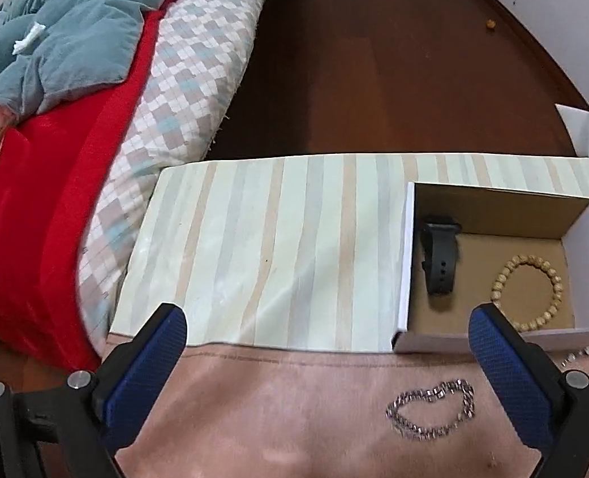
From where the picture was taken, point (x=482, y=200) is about 10.0 inches away.
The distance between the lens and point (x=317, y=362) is 10.7 inches.
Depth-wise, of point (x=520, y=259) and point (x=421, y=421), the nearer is point (x=421, y=421).
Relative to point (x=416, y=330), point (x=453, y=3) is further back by 43.0 inches.
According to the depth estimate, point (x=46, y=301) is 11.8 inches from the camera.
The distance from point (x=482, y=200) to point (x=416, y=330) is 4.8 inches.
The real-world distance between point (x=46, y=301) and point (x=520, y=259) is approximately 18.9 inches.
